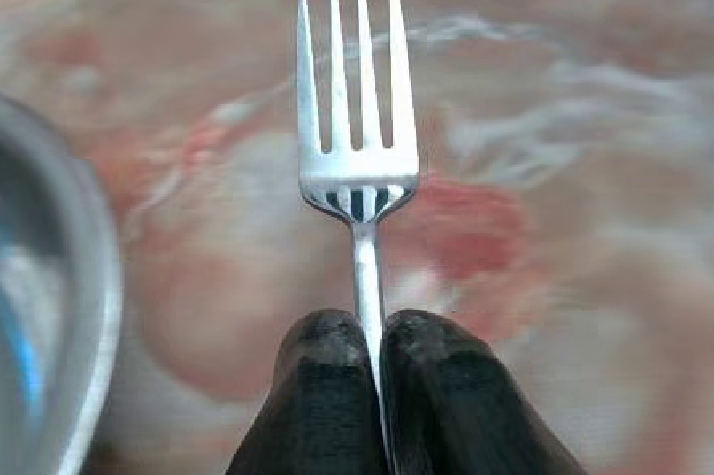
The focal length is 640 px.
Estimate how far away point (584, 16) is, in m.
0.244
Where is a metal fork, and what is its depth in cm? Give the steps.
Location: (357, 185)
Opposite edges: (304, 197), (413, 193)
Apparent span = sqrt((413 - 304)^2 + (197 - 193)^2) = 109 px
Real span ≈ 2.1 cm
Distance from the camera = focal length * real span / apparent span = 640 * 2.1 / 109 = 12.3 cm
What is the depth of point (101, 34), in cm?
26.6
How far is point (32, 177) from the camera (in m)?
0.127
